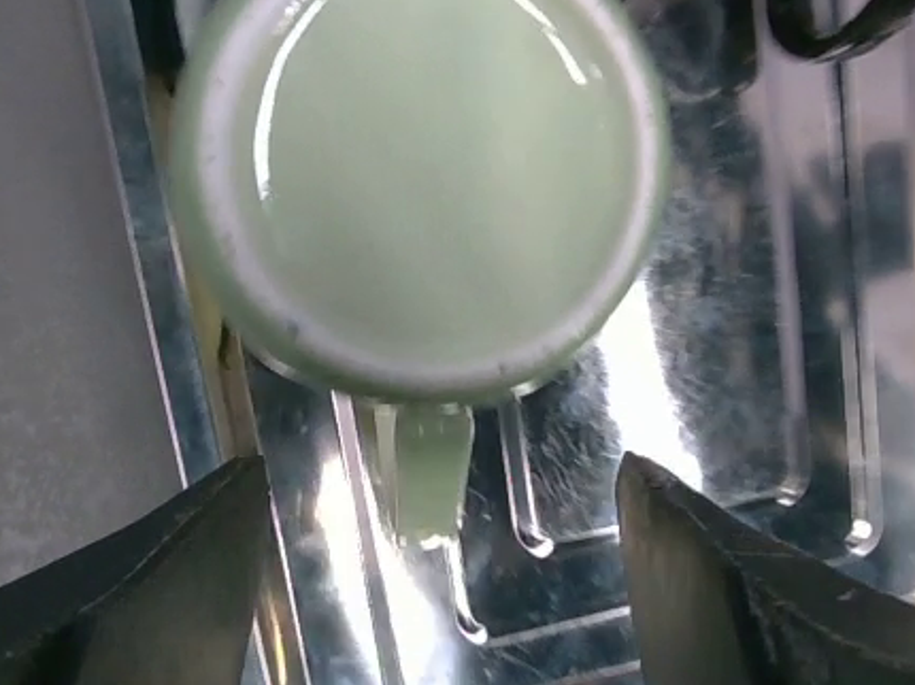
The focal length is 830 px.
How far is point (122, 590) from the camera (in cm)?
8.7
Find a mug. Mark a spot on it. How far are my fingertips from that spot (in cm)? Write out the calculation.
Where the fingertips would meet: at (439, 478), depth ≈ 14.9 cm
Mug: at (420, 147), depth ≈ 12.8 cm
Ahead = object depth - fingertip depth = 12.8 - 14.9 = -2.1 cm
Right of the fingertips ≈ -0.3 cm
Down from the fingertips ≈ -5.3 cm
Total distance = sqrt(ahead^2 + right^2 + down^2) = sqrt((-2.1)^2 + (-0.3)^2 + (-5.3)^2) = 5.7 cm
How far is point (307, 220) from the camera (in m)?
0.13
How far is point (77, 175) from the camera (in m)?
0.20
